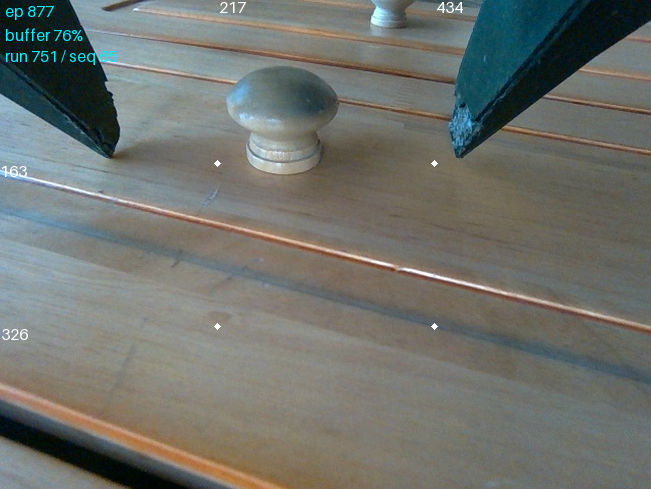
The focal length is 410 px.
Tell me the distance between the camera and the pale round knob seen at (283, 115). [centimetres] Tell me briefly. Depth: 8.5 cm.
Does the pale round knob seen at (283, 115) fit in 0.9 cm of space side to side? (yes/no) No
